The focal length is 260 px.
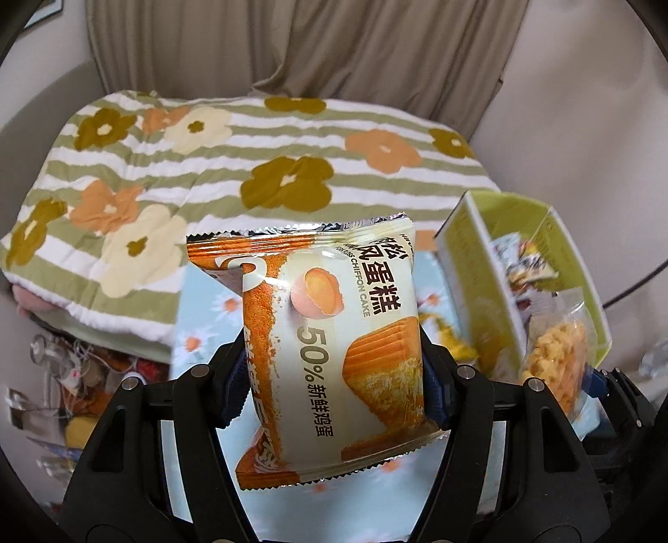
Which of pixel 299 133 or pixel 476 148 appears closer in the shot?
pixel 299 133

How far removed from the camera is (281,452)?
7.0 centimetres

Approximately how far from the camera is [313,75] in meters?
1.026

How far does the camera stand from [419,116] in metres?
1.269

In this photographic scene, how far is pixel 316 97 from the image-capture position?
1179 mm

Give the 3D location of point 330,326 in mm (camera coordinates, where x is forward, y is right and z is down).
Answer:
(79, -2, 22)

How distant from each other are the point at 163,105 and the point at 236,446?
1366 mm

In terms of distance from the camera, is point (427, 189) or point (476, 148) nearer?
point (427, 189)

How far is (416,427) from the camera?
79mm

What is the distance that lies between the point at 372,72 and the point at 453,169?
25.76 inches

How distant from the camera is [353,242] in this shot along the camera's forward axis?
107 mm

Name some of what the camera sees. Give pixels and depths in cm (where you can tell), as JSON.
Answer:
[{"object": "orange-and-cream chiffon cake packet", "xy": [326, 334], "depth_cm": 7.8}, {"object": "light blue daisy tablecloth", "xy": [201, 309], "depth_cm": 29.8}, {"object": "waffle", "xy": [560, 359]}, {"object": "green snack box", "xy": [580, 267]}, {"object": "green-striped flower blanket", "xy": [251, 158], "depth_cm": 75.4}]

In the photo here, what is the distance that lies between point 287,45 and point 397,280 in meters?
1.193

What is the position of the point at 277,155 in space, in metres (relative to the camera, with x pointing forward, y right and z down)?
(0.776, -0.188, -0.326)

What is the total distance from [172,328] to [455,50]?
157.0 centimetres

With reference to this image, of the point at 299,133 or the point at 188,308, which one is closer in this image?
the point at 188,308

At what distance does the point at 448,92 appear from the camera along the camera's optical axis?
1124 millimetres

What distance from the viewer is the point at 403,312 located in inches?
3.32
